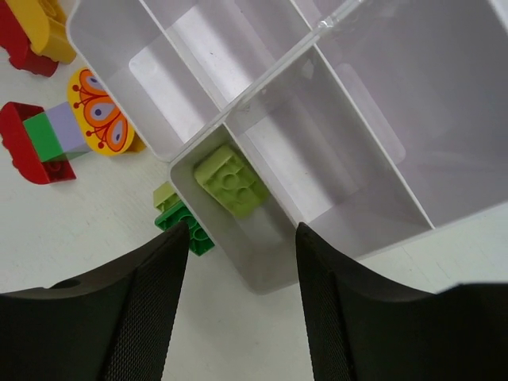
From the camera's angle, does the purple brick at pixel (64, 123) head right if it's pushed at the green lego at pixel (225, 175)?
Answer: yes
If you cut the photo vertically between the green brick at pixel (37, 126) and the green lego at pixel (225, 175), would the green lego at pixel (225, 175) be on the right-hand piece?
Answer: yes
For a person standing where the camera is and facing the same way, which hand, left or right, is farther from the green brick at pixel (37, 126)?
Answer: right
